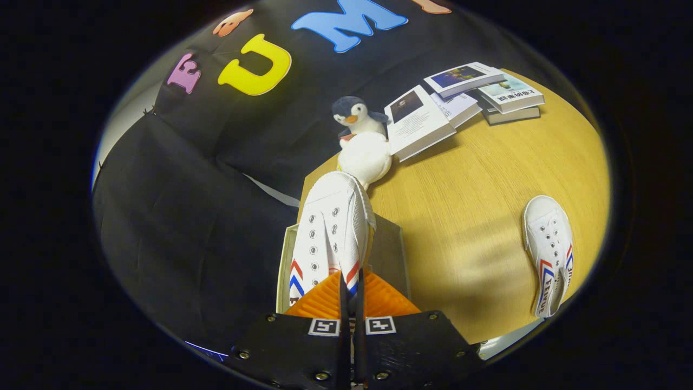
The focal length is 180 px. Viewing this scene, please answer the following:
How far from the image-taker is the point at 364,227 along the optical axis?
14.3cm

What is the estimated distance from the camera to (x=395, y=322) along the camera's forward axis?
0.208 feet

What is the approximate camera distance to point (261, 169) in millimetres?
930

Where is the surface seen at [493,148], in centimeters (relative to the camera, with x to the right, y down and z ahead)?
(29.7, -13.0, 26.8)

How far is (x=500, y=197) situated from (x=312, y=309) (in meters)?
0.33

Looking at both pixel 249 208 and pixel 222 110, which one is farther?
pixel 249 208

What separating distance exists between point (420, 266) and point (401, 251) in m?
0.05

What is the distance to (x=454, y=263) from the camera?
255 mm

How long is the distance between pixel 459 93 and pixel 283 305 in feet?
2.26

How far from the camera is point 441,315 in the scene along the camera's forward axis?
6.2cm

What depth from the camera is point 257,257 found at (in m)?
0.81

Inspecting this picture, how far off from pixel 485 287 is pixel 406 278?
6.09 inches

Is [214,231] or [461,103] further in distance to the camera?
[214,231]

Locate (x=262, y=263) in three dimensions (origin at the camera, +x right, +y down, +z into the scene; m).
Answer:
(-0.479, 0.379, 0.816)

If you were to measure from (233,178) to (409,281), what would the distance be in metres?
1.03

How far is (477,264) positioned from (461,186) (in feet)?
0.57

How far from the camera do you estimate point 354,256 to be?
0.13m

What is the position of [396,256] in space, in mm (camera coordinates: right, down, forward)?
(80, 112, 299)

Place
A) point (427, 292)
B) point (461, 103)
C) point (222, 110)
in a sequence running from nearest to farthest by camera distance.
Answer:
point (427, 292) → point (461, 103) → point (222, 110)

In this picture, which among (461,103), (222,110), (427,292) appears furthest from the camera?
(222,110)

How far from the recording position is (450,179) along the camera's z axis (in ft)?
1.08

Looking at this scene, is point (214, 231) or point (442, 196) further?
point (214, 231)

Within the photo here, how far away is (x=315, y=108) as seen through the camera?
640mm
